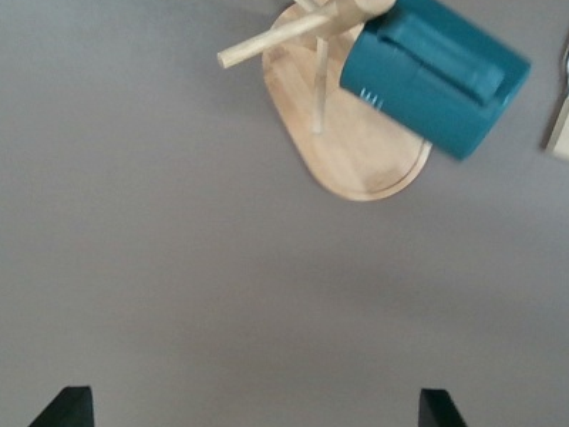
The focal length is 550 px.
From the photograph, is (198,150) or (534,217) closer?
(198,150)

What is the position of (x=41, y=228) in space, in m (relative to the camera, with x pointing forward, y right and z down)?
(0.580, -0.255, 0.016)

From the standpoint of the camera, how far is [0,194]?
56.9 centimetres

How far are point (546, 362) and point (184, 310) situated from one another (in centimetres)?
43.6

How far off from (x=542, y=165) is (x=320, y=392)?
35.9 centimetres

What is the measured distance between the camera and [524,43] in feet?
1.876

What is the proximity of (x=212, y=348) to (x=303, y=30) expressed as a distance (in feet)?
1.347

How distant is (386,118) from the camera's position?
570 millimetres

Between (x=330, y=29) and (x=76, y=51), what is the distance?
28.8cm

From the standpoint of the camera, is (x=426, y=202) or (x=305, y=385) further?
(x=305, y=385)

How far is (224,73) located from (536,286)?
1.404 feet

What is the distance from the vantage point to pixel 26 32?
0.537m

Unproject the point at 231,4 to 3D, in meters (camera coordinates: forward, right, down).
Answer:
(0.545, -0.053, -0.206)

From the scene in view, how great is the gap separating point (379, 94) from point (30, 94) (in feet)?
1.231

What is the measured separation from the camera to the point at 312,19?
12.50 inches

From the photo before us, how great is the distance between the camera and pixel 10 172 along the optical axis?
0.565m

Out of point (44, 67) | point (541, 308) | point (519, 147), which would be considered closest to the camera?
point (44, 67)

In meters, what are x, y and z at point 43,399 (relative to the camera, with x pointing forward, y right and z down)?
(0.623, -0.273, 0.210)

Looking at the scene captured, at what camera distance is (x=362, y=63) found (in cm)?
33.7

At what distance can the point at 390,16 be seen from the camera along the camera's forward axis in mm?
310

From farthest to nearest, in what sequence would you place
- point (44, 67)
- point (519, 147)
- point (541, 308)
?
point (541, 308) > point (519, 147) > point (44, 67)

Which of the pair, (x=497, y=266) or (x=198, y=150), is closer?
(x=198, y=150)

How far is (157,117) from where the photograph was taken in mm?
564
